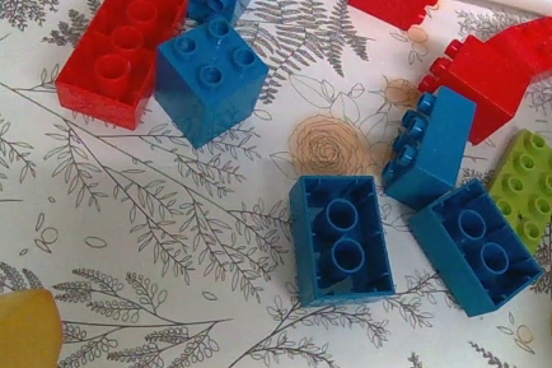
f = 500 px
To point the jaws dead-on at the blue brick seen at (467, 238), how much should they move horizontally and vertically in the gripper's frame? 6.9 cm right; 5.9 cm down
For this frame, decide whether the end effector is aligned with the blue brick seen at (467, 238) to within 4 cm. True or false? false
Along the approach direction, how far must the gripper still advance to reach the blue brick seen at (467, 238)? 9.6 cm
